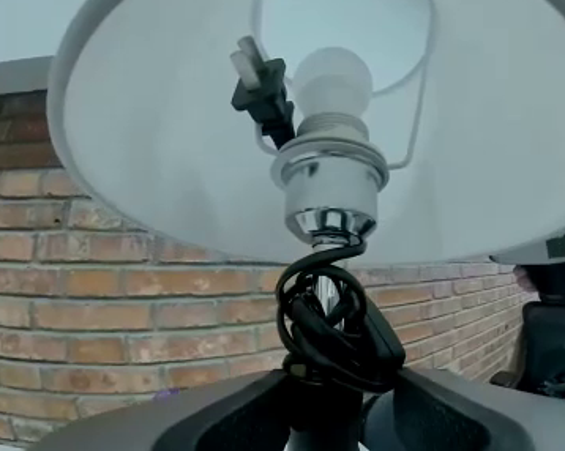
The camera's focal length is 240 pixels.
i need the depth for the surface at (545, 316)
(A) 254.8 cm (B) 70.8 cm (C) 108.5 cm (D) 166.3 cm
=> (B) 70.8 cm
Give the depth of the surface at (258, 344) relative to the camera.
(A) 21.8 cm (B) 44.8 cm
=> (B) 44.8 cm
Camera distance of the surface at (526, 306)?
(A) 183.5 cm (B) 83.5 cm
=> (B) 83.5 cm
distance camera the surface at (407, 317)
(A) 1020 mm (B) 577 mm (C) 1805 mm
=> (B) 577 mm
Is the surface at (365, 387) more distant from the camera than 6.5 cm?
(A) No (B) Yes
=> (B) Yes
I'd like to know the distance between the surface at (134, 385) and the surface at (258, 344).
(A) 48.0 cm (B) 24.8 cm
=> (B) 24.8 cm
